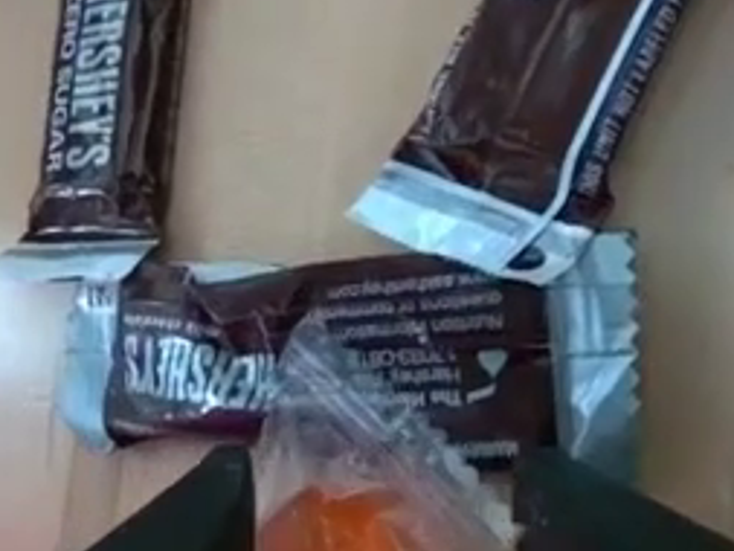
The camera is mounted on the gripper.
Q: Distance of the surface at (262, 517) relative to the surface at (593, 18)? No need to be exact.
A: 3 in or so.
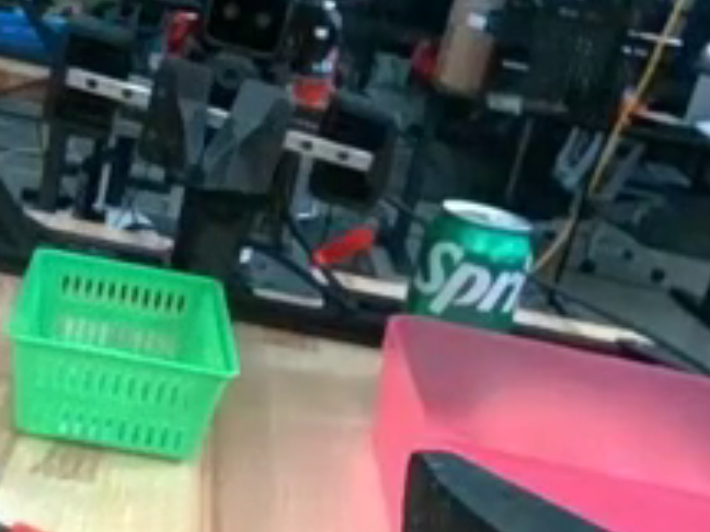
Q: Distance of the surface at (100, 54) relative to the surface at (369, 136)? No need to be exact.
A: 6 in or so.
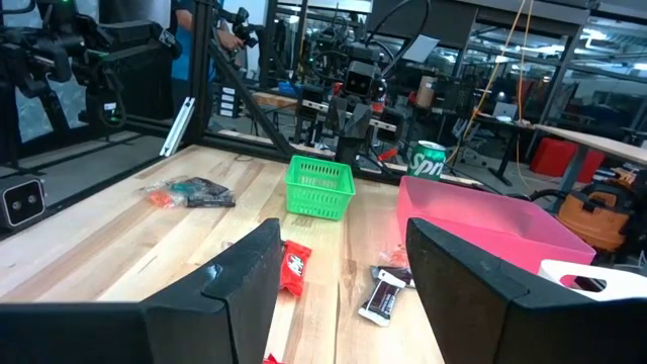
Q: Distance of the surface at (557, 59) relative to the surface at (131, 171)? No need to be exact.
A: 194 in or so.
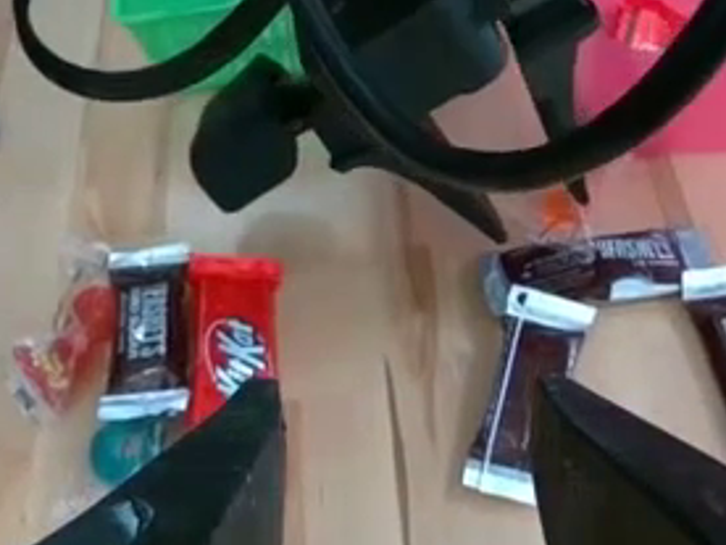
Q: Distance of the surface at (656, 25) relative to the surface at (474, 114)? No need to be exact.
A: 4 in or so.
